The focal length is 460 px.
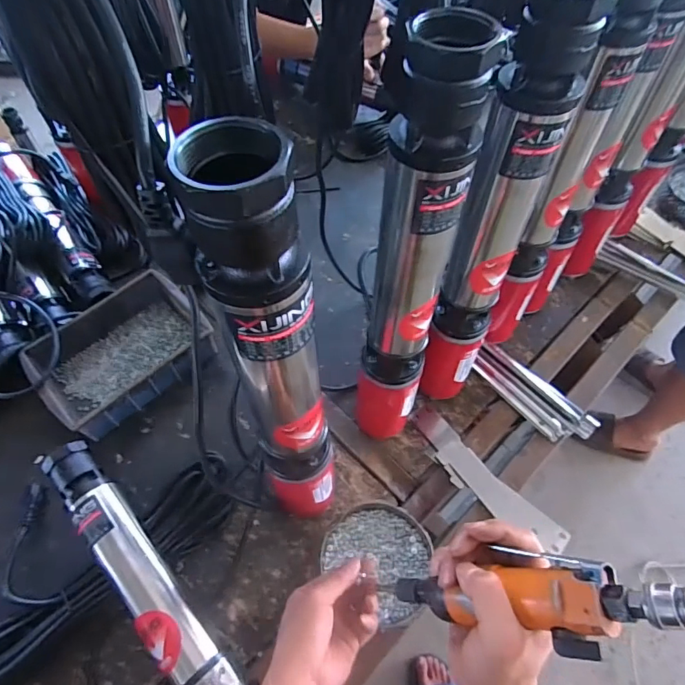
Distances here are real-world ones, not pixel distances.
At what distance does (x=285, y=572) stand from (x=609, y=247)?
2.686 ft

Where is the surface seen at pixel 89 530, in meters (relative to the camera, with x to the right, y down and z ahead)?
(-0.292, 0.218, 0.529)

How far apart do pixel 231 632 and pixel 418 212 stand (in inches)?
21.12

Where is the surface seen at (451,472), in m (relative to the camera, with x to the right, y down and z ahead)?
(0.157, 0.186, 0.664)

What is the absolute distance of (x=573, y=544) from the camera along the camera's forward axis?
1.339 m

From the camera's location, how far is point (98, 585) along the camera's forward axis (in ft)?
1.827

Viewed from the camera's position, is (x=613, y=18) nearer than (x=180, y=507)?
Yes

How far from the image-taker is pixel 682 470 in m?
1.548

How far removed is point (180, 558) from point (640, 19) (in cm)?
75.6

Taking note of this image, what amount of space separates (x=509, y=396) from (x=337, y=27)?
0.548 meters

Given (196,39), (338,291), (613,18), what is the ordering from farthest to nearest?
1. (338,291)
2. (196,39)
3. (613,18)

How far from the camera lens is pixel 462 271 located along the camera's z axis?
1.703ft

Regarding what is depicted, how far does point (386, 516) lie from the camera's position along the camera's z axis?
1.996ft

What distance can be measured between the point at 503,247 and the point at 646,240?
62.3 centimetres

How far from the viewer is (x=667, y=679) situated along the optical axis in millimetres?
1270

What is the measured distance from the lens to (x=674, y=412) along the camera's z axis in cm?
137.2

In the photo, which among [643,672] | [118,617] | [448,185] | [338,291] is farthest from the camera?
[643,672]

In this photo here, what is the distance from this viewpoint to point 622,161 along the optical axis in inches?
26.71

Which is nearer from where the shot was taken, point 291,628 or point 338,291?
point 291,628

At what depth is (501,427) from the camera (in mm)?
710

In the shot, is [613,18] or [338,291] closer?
[613,18]

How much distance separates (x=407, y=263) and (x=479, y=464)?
38.0 cm

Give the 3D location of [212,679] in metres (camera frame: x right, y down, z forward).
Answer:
(-0.133, 0.345, 0.470)
